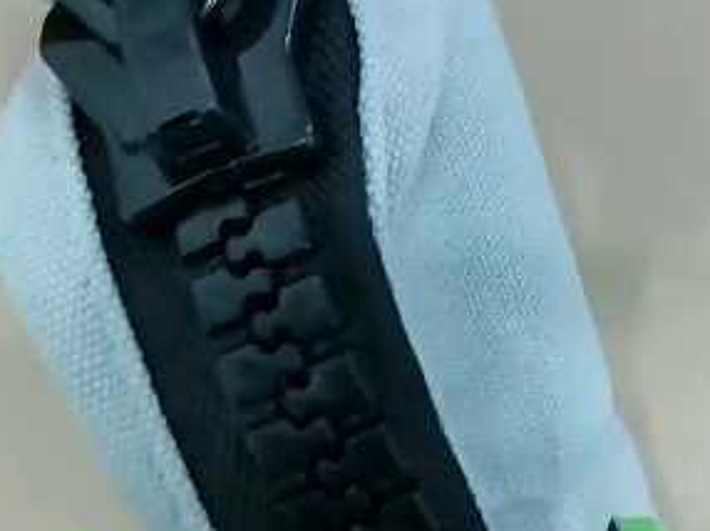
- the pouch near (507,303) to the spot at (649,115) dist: 52 millimetres
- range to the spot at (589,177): 171 millimetres
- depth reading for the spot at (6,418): 183 millimetres
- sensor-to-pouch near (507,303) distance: 149 millimetres
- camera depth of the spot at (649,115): 168 millimetres
